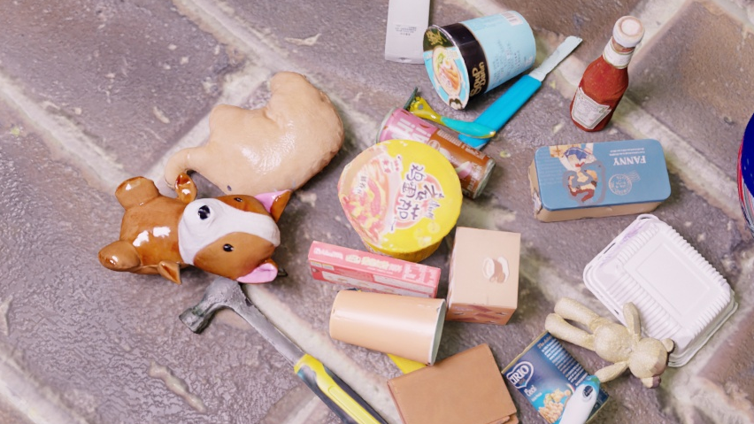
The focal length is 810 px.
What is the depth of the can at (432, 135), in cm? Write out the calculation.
Edges: (384, 119), (487, 182)
True span across the line of sight ≈ 15.4 cm
Span in pixels = √((487 − 384)² + (182 − 119)²) = 121 px
Distance = focal length × true span ÷ span in pixels = 810 × 15.4 ÷ 121 = 103.1 cm
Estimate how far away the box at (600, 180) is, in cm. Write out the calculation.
Edges: (529, 185), (667, 172)
True span across the line of sight ≈ 17.8 cm
Span in pixels = √((667 − 529)² + (185 − 172)²) = 139 px
Distance = focal length × true span ÷ span in pixels = 810 × 17.8 ÷ 139 = 103.7 cm
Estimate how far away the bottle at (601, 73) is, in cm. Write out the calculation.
Edges: (636, 17), (580, 129)
True span across the line of sight ≈ 15.3 cm
Span in pixels = √((636 − 580)² + (129 − 17)²) = 125 px
Distance = focal length × true span ÷ span in pixels = 810 × 15.3 ÷ 125 = 99.1 cm
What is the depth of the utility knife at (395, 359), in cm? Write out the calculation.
Edges: (349, 288), (419, 369)
True span across the line of sight ≈ 12.9 cm
Span in pixels = √((419 − 349)² + (369 − 288)²) = 107 px
Distance = focal length × true span ÷ span in pixels = 810 × 12.9 ÷ 107 = 97.7 cm
